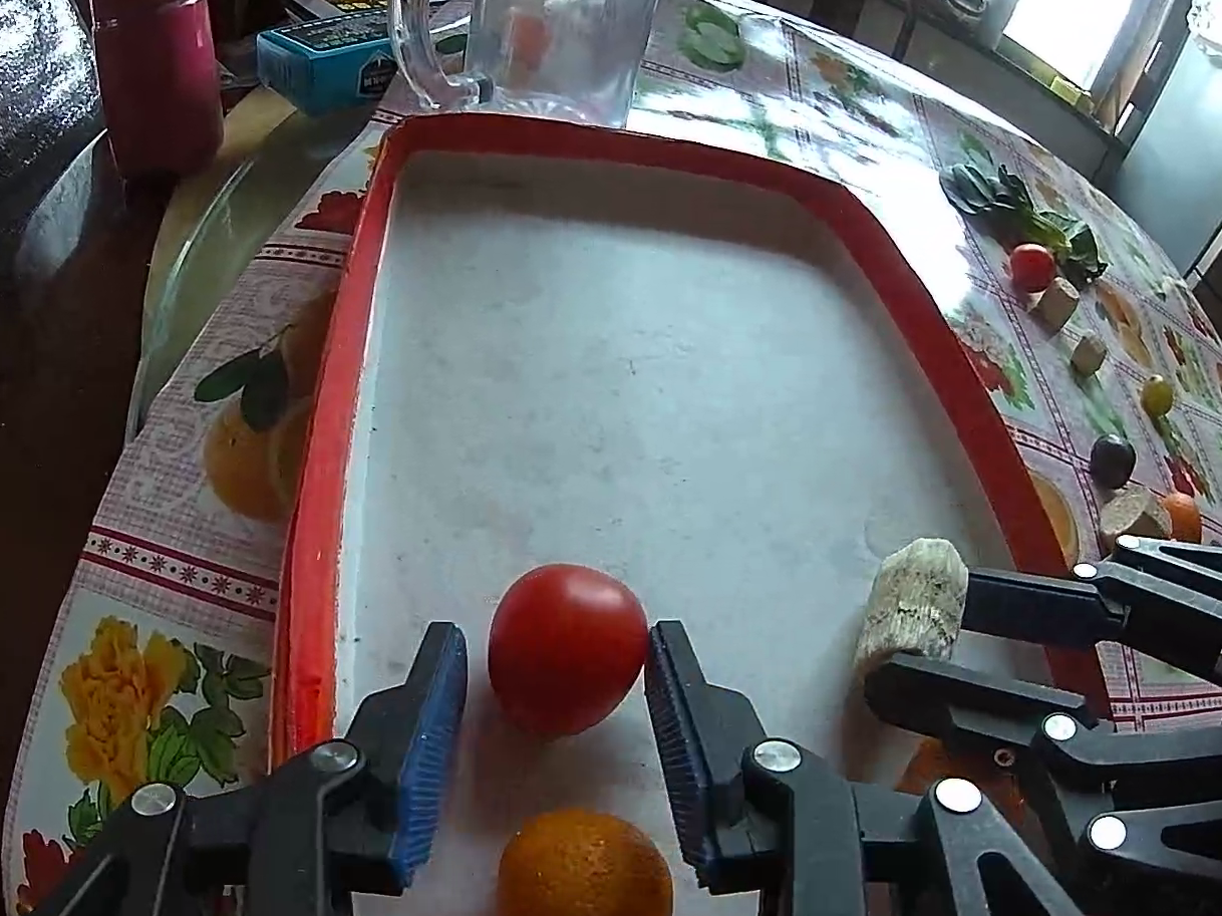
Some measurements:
A grasp on the red tomato at pixel (570, 634) requires a jaw opening of about 2.9 centimetres.
Checking the red bottle at pixel (134, 31) against the red tomato at pixel (570, 634), the one with less depth is the red tomato.
Taking depth into account, the red tomato at pixel (570, 634) and the red bottle at pixel (134, 31) are 34.3 centimetres apart.
Looking through the camera, the red-rimmed tray at pixel (670, 366) is about 19.1 centimetres away.
